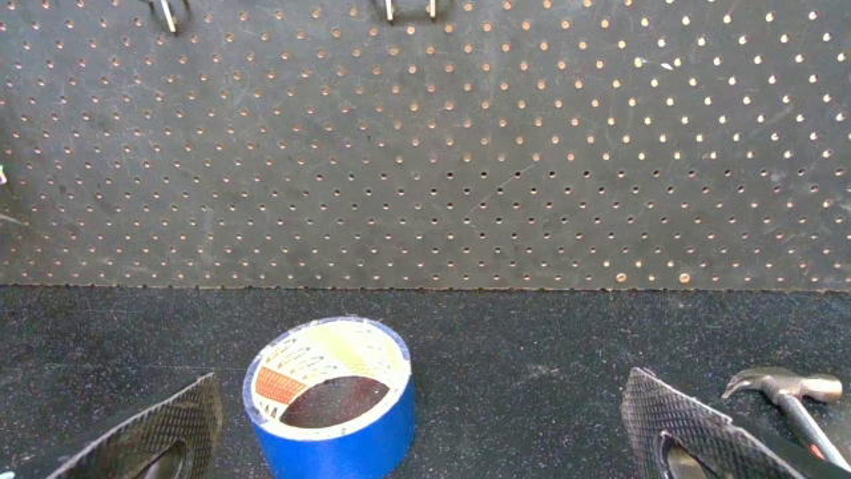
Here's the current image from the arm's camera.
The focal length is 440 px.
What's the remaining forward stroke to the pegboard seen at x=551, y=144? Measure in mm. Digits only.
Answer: 240
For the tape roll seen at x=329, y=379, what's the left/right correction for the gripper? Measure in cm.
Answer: left 6.7
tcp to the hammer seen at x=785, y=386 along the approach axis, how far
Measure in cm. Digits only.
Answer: 11.8
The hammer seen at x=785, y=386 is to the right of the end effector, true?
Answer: yes
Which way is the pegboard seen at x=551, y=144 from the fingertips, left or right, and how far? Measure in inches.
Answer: right 3.5
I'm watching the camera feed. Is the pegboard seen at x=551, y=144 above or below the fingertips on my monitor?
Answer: above
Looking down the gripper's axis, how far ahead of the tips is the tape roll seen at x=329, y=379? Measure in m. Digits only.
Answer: 0.144
